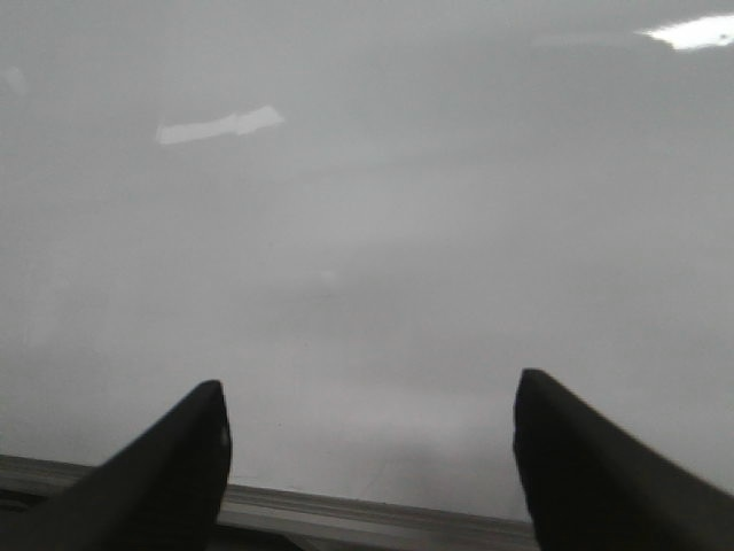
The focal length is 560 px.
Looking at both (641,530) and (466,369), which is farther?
(466,369)

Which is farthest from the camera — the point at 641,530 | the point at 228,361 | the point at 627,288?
the point at 228,361

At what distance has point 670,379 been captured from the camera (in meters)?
0.20

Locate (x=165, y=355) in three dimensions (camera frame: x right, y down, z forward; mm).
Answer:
(-95, 42, 261)

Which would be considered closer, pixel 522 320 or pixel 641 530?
pixel 641 530

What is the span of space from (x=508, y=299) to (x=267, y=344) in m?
0.10

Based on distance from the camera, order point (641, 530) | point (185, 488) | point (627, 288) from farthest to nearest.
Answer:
point (627, 288), point (185, 488), point (641, 530)

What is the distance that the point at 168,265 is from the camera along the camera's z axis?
26.6 centimetres

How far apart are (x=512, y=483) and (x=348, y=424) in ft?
0.22

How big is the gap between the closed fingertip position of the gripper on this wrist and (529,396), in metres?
0.03

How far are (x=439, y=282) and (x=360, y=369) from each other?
0.05m

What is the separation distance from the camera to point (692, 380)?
19.8 cm

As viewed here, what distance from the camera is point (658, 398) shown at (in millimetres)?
199

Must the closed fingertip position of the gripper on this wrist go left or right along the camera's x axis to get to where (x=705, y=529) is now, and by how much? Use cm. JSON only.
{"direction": "right", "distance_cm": 3.6}

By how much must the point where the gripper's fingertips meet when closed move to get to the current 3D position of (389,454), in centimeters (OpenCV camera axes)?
(0.6, 4.5, 10.9)

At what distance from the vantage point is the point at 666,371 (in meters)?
0.20

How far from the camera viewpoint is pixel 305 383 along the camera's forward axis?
0.24 m

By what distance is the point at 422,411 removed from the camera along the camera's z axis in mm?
224

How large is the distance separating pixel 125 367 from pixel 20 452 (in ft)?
0.29

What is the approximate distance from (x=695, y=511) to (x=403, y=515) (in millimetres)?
172

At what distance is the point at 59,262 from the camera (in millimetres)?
286

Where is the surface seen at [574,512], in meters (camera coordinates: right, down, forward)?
(0.031, 0.038, 0.087)

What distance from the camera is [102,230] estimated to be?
279 mm

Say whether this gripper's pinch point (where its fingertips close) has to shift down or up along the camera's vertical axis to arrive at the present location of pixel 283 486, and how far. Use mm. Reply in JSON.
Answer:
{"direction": "down", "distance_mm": 63}

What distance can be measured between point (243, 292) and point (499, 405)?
0.12m

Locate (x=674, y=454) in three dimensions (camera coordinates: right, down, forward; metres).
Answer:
(0.102, 0.064, 0.191)

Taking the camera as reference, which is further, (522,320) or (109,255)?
(109,255)
